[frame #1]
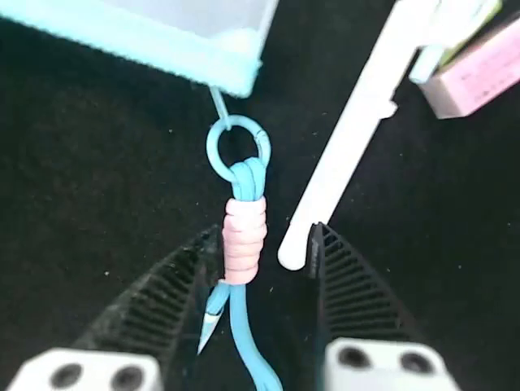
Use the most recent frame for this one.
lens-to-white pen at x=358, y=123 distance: 12.6 cm
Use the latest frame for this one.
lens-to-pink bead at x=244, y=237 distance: 12.6 cm
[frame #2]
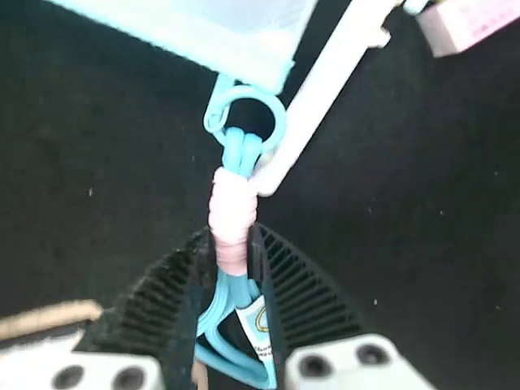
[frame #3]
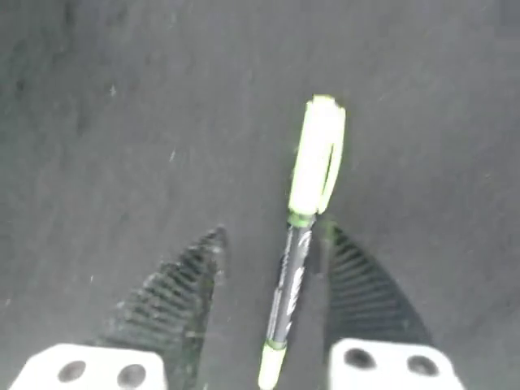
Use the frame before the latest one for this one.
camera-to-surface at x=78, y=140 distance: 13.8 cm
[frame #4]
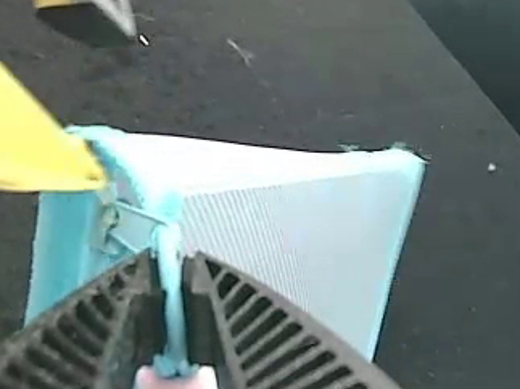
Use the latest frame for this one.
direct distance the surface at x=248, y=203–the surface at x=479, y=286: 26.2 cm
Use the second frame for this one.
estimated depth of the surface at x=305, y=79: 13.0 cm
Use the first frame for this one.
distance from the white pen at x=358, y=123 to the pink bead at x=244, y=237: 5.5 cm
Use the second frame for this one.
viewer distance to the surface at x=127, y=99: 13.3 cm
